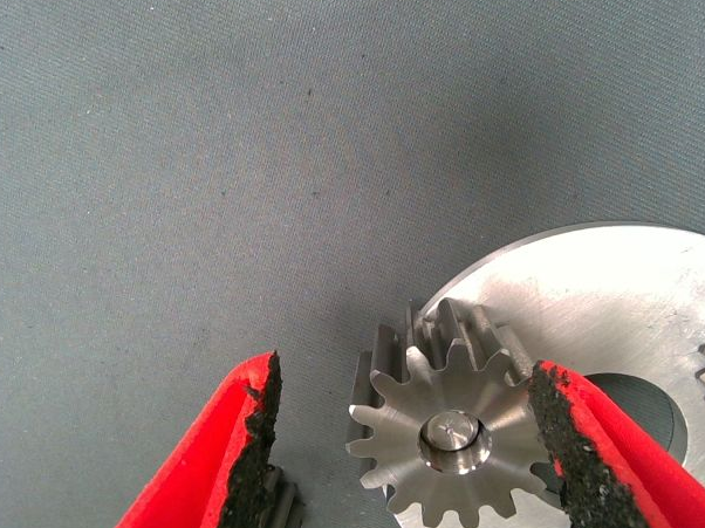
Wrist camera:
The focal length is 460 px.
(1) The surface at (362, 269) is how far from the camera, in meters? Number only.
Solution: 0.123
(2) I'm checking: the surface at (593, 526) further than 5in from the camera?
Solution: no
